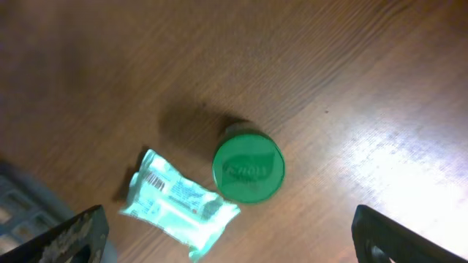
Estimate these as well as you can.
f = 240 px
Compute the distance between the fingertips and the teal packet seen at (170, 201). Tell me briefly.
roughly 8 inches
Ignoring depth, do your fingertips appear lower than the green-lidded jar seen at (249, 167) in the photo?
yes
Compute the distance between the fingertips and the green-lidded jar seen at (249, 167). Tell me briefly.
roughly 4 inches
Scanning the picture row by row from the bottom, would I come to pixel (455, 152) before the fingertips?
no
